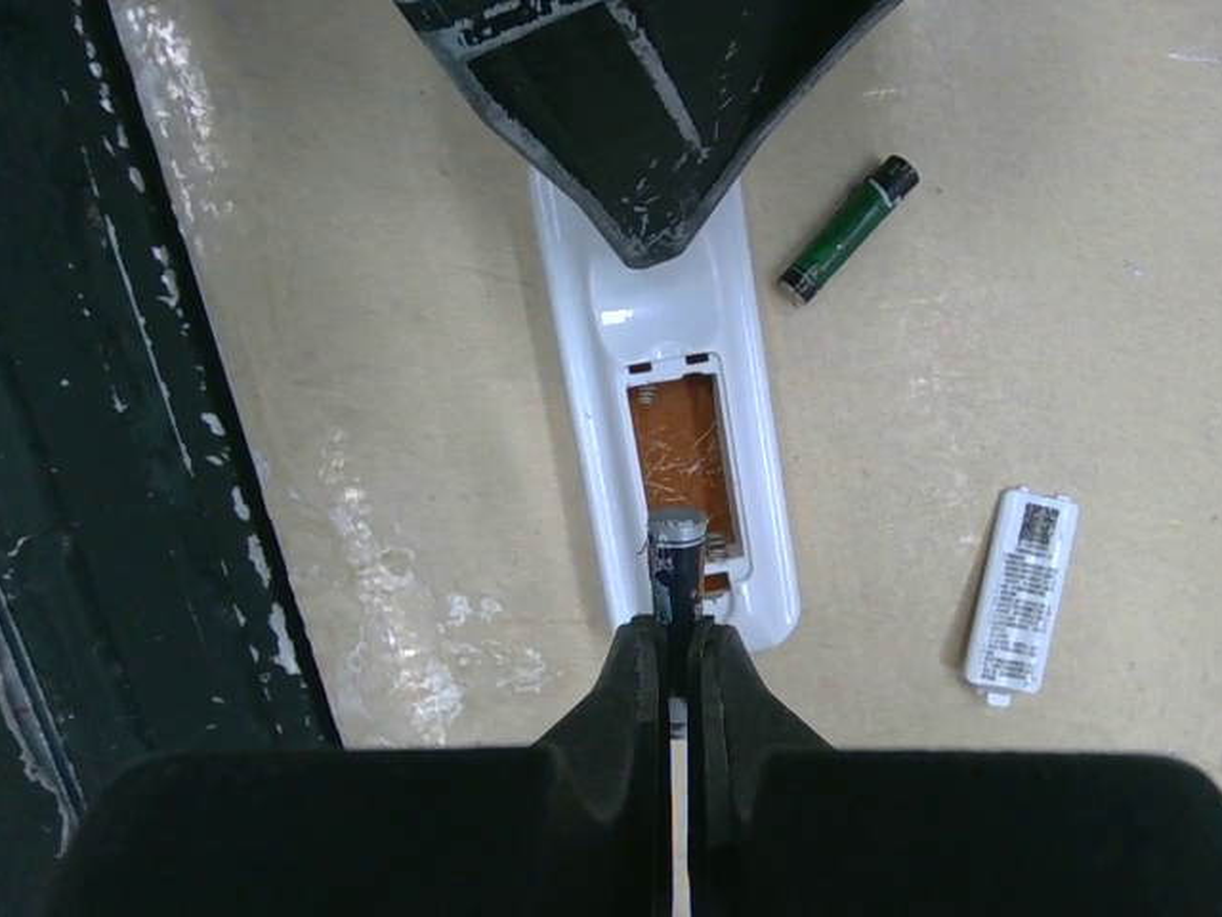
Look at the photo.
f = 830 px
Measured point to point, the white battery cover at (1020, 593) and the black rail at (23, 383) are 25.7 cm apart.
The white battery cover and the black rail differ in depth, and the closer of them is the black rail.
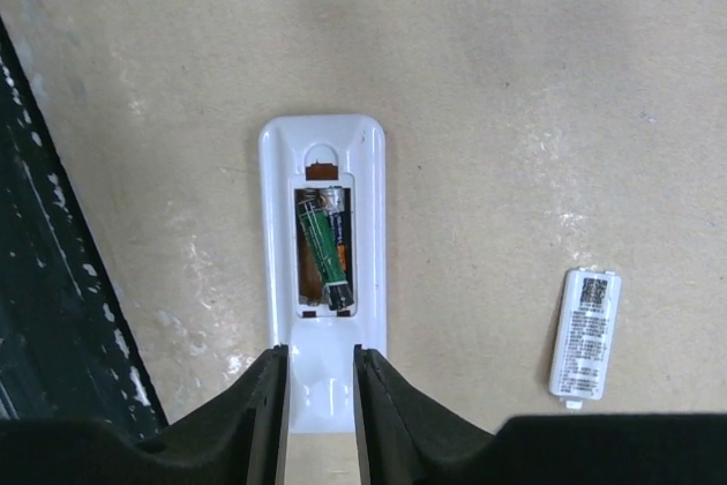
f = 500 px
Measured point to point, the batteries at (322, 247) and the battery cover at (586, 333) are 12.3 cm apart.
